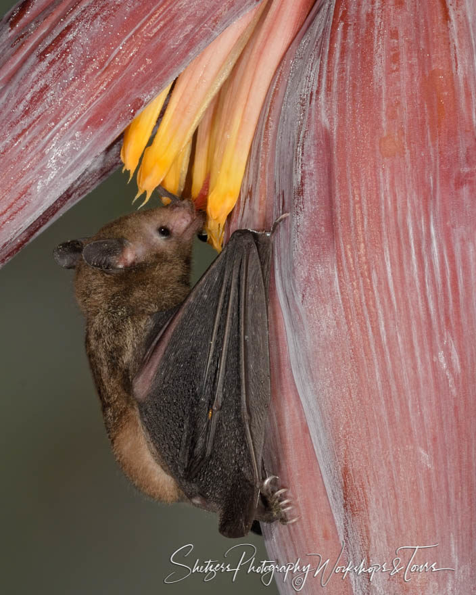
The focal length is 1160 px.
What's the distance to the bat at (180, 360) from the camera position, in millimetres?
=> Depth: 320 mm.
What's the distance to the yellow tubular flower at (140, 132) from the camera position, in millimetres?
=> It's roughly 281 mm from the lens.
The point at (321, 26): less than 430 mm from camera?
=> yes
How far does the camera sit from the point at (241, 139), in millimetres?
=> Depth: 281 mm.
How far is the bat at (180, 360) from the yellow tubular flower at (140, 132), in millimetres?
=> ~70 mm
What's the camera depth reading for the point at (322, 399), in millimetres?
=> Maybe 263 mm.
